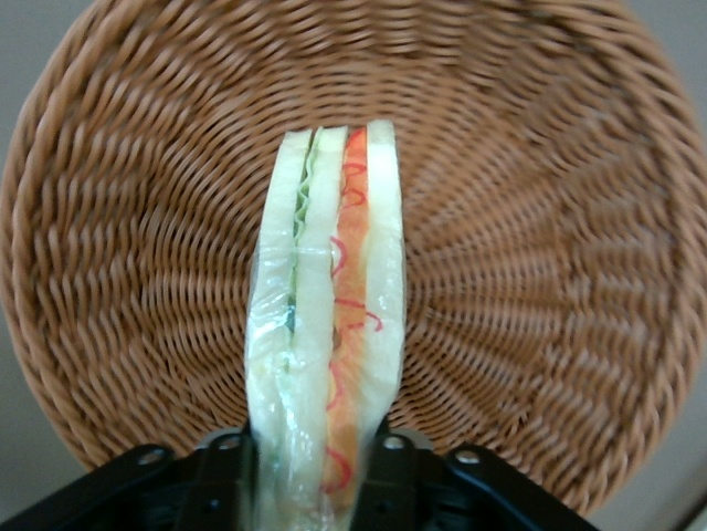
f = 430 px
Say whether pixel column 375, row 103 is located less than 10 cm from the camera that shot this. No
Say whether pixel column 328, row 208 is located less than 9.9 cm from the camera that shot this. No
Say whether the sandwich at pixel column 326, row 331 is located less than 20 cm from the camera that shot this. Yes
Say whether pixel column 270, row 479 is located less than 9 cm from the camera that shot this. No
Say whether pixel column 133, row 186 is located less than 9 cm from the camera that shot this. No
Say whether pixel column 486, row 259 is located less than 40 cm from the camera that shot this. Yes
